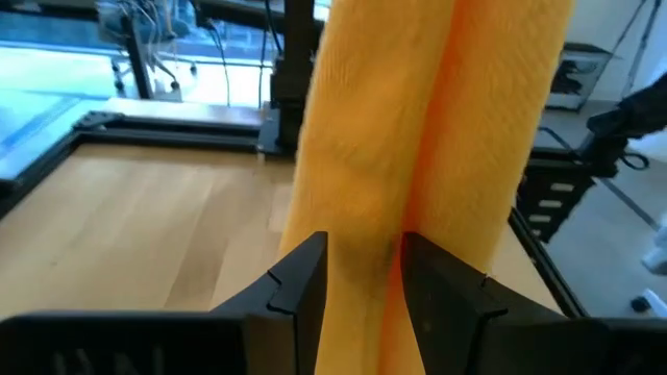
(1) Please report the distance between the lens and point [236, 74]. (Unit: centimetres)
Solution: 287.8cm
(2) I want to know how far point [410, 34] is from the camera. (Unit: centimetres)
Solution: 9.3cm
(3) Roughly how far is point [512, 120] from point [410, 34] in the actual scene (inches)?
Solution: 1.5in
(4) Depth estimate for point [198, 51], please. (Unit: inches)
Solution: 117.7in
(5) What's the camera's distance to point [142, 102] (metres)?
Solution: 0.707m
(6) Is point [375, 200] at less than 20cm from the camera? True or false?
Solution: True
